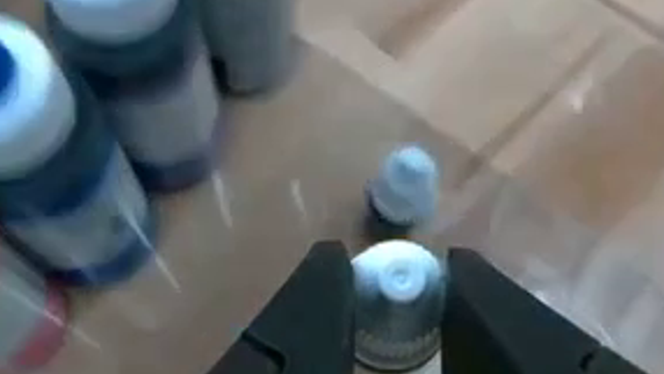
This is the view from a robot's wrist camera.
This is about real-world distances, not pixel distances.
1. Distance, pixel (31, 326) to pixel (467, 270)?
approx 0.141 m
2. Given pixel (168, 296) and pixel (583, 351), return the one closer to the camera.
Pixel (583, 351) is nearer the lens.
3. what is distance between pixel (398, 196) and pixel (77, 300)
Straight line: 0.100 m.
4. I'd like the distance from the camera to pixel (467, 270).
I'd estimate 0.098 m.
